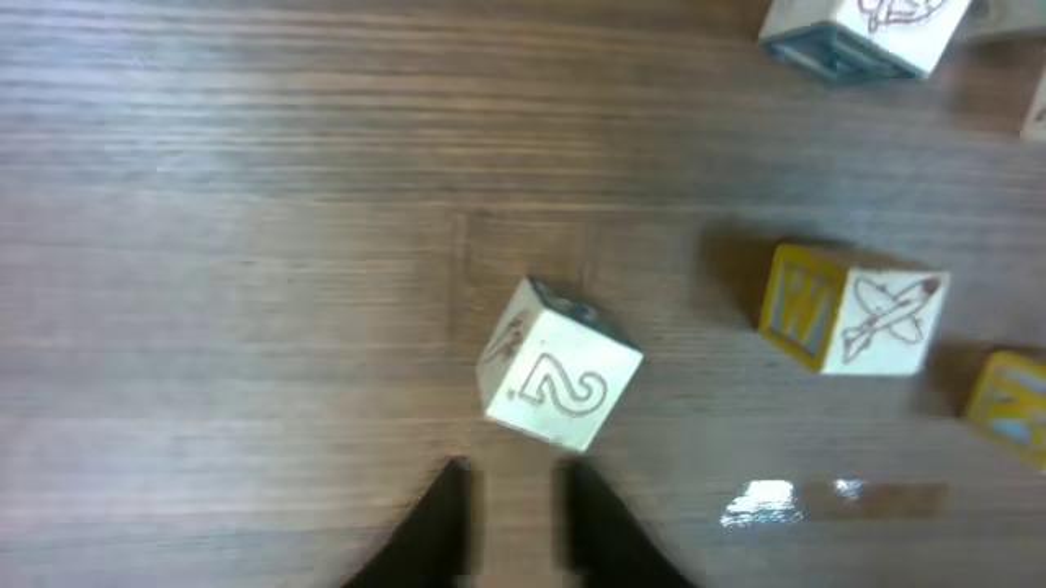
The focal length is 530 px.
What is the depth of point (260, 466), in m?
0.155
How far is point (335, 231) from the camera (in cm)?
13.9
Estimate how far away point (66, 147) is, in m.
0.125
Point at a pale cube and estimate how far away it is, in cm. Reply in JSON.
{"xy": [855, 301], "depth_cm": 13.2}
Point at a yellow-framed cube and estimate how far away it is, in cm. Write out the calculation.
Position in the image: (1007, 402)
Edges: (1005, 351), (1005, 446)
Span in the image = 446 - 351 = 95 px
Physical span ~ 3.2 cm
Distance = focal length * physical span / span in the image = 530 * 3.2 / 95 = 17.9 cm
